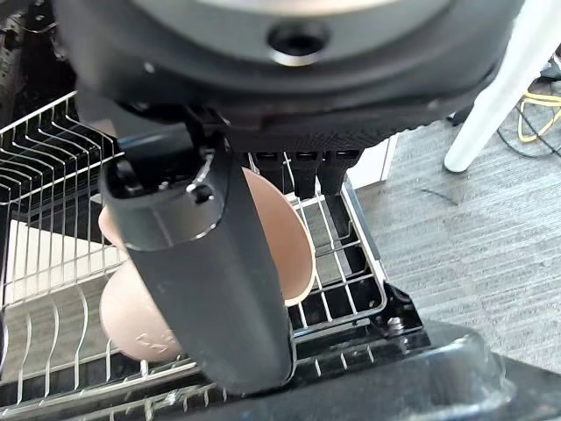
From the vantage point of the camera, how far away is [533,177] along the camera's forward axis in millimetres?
630

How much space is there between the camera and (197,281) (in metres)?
0.062

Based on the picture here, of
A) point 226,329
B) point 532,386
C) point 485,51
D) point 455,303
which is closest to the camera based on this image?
point 485,51

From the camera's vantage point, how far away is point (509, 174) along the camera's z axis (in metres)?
0.644

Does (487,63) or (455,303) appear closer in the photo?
(487,63)

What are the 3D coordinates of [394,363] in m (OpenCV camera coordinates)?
(0.055, 0.068, 0.125)

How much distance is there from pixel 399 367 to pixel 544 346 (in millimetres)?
669

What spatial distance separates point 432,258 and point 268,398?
0.623m

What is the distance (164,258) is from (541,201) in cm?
84.5

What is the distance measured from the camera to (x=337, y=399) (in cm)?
11.9

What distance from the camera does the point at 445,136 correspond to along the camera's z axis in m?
0.700

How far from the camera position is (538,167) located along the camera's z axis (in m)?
0.633

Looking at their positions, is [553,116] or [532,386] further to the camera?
[553,116]

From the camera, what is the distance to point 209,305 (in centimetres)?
6.6

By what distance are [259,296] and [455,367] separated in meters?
0.104

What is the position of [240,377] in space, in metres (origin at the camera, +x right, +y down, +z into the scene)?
(-0.013, 0.051, 0.085)

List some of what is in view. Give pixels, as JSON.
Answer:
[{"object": "mug", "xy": [286, 234]}]

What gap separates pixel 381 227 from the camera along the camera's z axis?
0.677 meters
